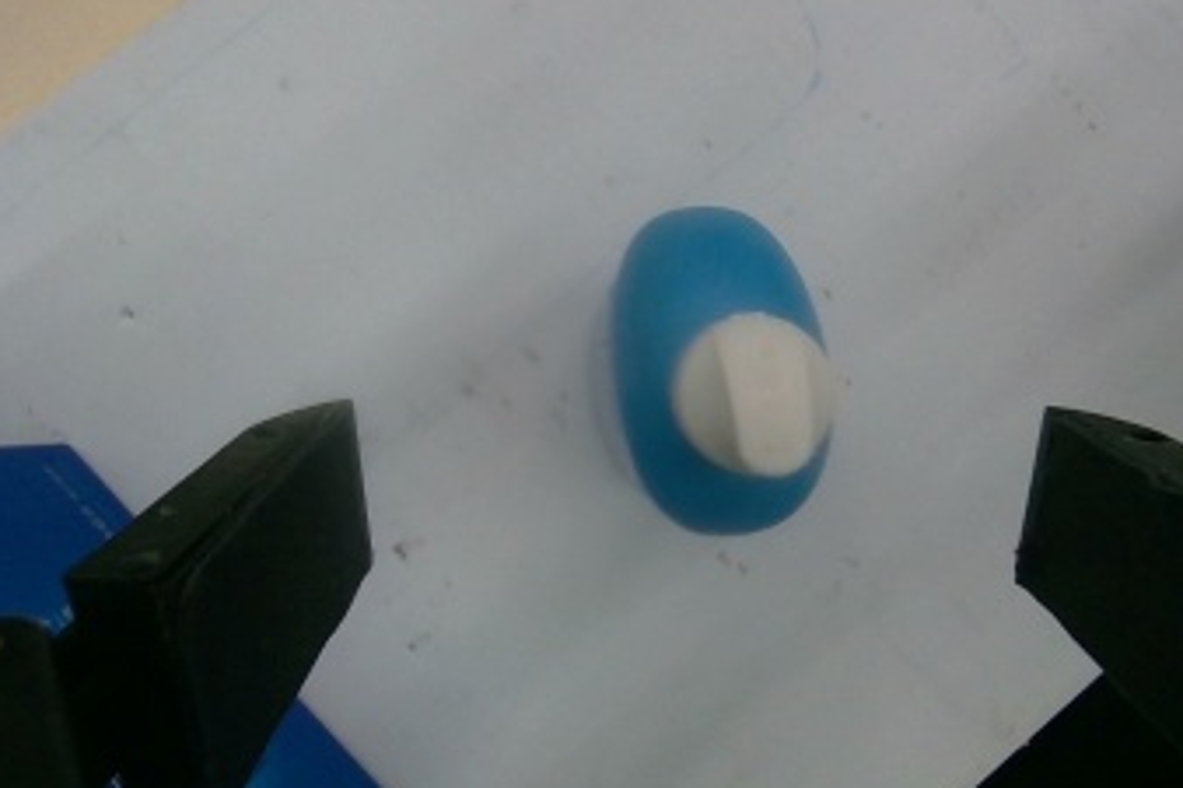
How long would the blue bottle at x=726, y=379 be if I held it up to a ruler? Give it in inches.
Approximately 3.1 in.
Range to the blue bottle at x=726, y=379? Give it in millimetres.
Its depth is about 150 mm.
